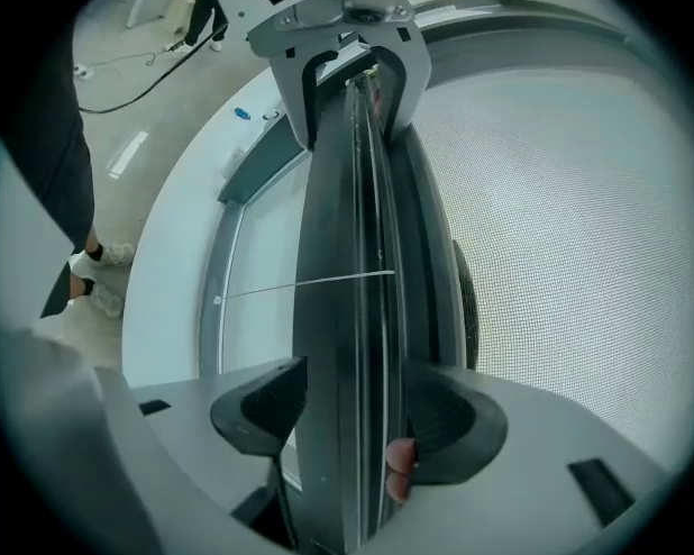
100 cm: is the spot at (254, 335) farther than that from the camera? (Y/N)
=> N
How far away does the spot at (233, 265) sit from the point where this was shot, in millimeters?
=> roughly 605 mm
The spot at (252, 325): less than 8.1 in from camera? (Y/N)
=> N
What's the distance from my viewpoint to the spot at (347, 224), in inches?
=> roughly 5.0 in
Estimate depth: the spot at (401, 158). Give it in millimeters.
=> roughly 117 mm
